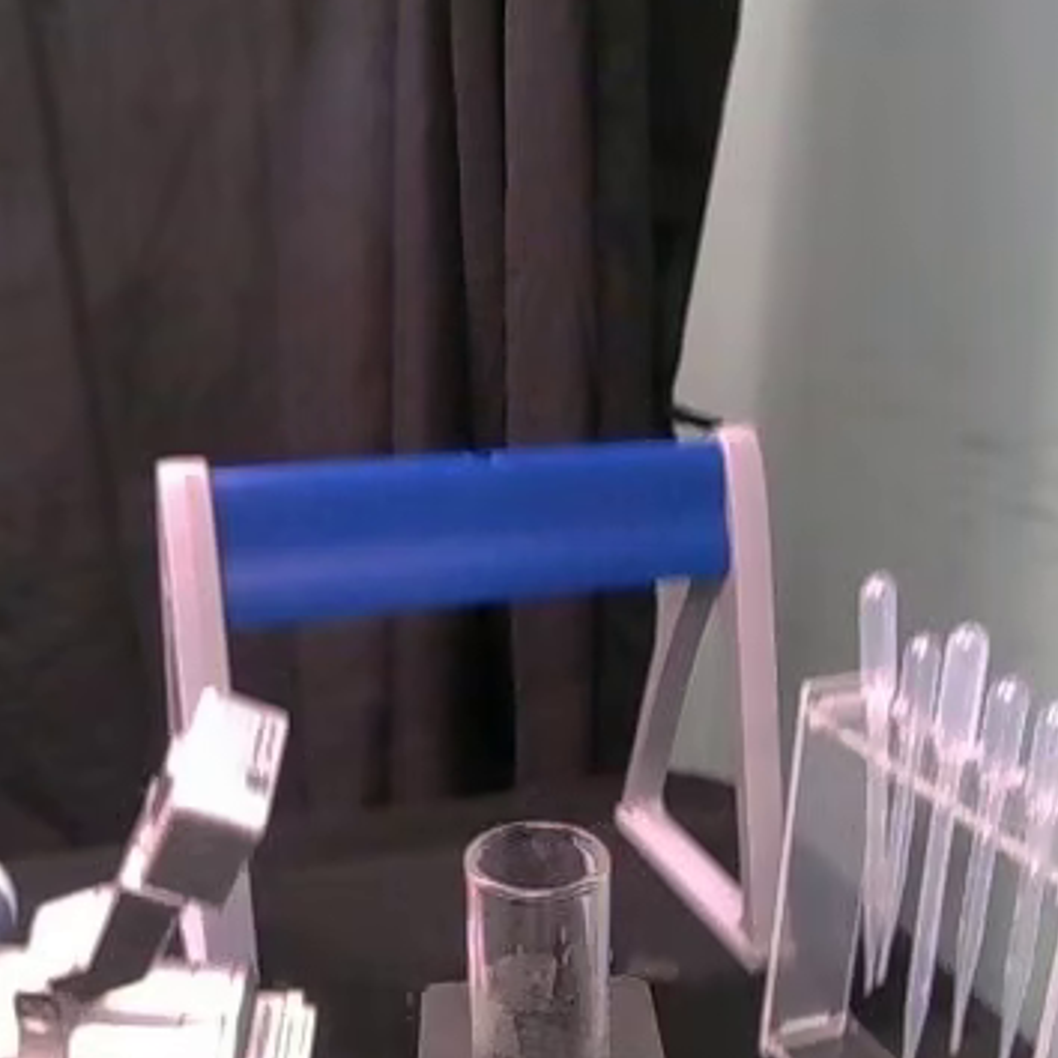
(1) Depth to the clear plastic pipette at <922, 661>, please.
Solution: approximately 18.0 in
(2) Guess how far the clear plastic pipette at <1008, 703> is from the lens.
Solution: approximately 16.3 in
